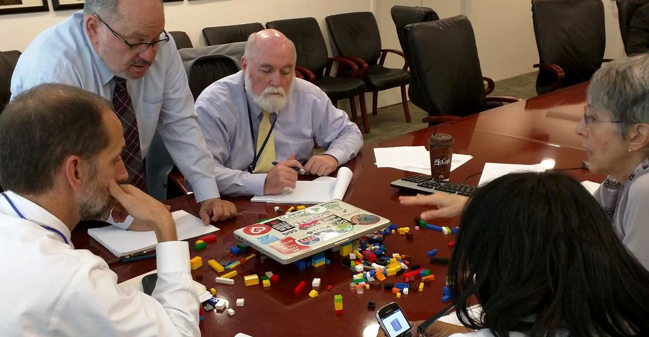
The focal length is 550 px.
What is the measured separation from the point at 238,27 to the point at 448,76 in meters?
2.21

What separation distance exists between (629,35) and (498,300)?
4.59m

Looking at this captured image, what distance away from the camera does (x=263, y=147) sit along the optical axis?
95.6 inches

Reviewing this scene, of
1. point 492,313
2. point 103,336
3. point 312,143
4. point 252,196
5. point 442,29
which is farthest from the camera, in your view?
point 442,29

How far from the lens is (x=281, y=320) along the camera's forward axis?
1.20 m

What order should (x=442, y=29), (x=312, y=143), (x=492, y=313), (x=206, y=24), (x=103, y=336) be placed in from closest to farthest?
(x=492, y=313)
(x=103, y=336)
(x=312, y=143)
(x=442, y=29)
(x=206, y=24)

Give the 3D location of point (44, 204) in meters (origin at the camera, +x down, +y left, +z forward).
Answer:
(0.07, 0.56, 1.12)

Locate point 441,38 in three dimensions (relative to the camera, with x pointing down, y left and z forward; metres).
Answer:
(-0.72, -0.65, 3.03)

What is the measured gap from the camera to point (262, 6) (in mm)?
4857

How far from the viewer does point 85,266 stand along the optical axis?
1003 millimetres

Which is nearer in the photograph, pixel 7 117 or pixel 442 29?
pixel 7 117

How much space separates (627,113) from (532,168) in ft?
2.29

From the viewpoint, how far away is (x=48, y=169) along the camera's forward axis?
1.10 metres

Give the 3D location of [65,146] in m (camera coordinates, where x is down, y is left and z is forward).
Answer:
(-0.04, 0.51, 1.10)

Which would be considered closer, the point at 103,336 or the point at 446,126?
the point at 103,336

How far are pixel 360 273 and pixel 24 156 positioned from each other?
30.1 inches

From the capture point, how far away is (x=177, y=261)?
1224 mm

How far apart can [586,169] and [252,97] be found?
1352mm

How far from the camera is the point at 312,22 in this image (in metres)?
5.03

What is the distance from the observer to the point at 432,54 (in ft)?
9.70

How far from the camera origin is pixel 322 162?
2.10m

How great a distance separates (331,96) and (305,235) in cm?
318

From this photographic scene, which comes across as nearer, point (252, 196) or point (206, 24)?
point (252, 196)
